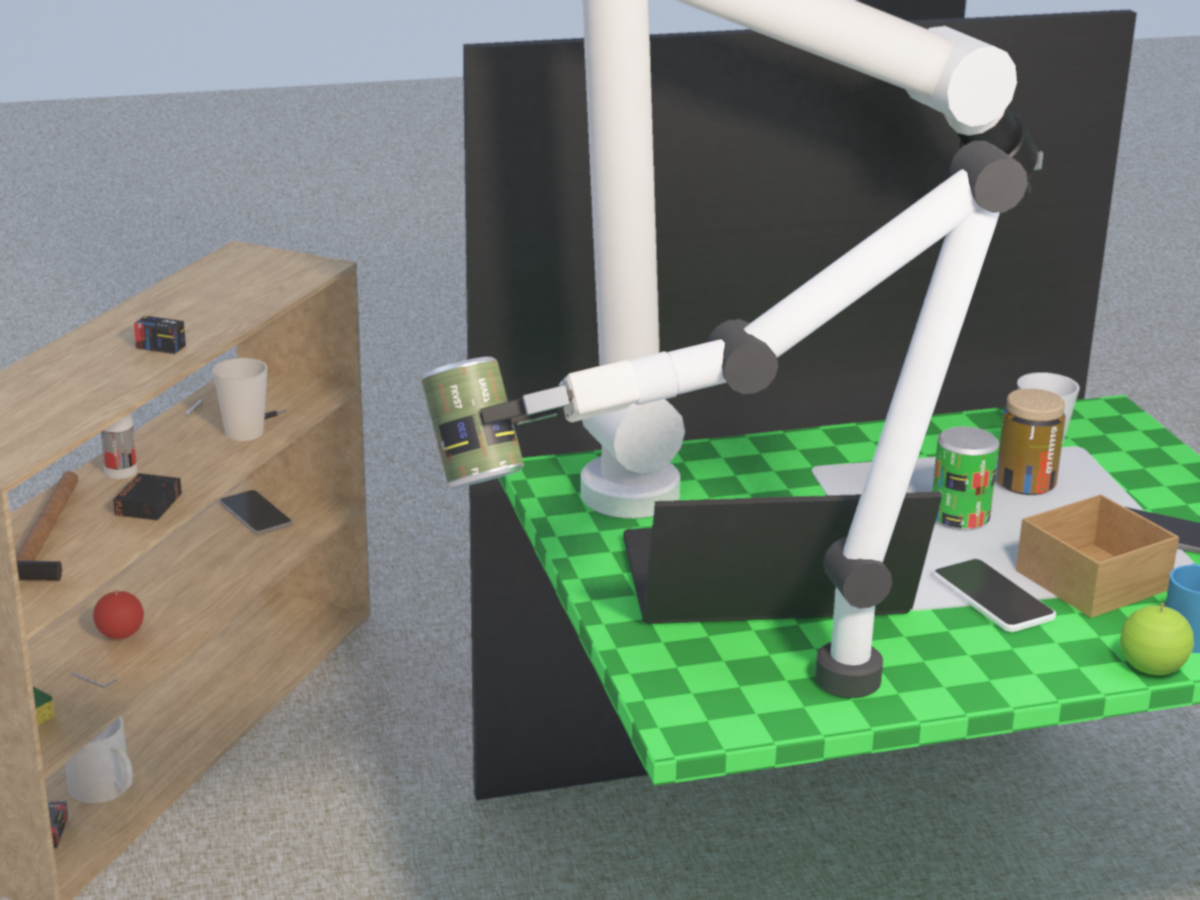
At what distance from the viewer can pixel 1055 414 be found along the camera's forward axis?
2.45 m

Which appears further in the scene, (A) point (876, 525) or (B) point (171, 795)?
(B) point (171, 795)

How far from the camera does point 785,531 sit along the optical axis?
6.893ft

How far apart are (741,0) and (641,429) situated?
0.52 metres

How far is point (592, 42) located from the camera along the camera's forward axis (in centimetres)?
218.8

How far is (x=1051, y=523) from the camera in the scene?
2315 mm

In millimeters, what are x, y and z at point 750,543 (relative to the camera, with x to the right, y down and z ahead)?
(162, 100, 2110)

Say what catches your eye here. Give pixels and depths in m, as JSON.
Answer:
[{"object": "jar", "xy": [1031, 441], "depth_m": 2.456}, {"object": "laptop", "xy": [764, 557], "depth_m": 2.129}]

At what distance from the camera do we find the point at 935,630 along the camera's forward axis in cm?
219.8

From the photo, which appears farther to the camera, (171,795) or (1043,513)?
(171,795)

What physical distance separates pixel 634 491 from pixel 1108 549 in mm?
574

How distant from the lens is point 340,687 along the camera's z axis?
10.552ft

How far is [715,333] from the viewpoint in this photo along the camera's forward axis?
190.2 cm

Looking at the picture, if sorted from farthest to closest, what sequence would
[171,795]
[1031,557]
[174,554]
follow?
[174,554] > [171,795] > [1031,557]

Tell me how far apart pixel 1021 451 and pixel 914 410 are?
564 mm

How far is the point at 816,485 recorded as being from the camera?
99.06 inches

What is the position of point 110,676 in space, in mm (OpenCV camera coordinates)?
(-703, 325, 2823)

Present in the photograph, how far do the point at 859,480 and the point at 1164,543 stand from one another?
425 mm
